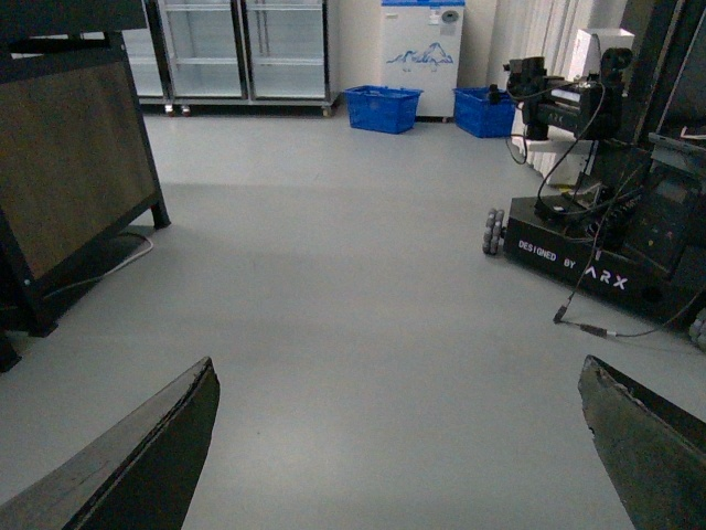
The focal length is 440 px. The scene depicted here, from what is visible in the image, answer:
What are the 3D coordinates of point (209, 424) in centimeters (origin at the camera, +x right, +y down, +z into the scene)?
(-3.1, 3.3, 9.4)

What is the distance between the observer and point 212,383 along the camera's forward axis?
0.320 feet

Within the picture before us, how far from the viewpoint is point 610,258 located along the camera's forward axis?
1136 mm

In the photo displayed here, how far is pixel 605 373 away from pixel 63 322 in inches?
53.64

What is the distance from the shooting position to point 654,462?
7.7cm

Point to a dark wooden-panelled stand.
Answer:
(66, 188)

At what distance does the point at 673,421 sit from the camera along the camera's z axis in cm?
7.7

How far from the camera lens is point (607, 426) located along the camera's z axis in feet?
0.29

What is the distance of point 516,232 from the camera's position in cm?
133.5

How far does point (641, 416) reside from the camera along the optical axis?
0.08m

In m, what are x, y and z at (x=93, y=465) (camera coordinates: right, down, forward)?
(-0.041, 0.031, 0.068)

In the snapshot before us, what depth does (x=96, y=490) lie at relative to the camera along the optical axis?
62 millimetres
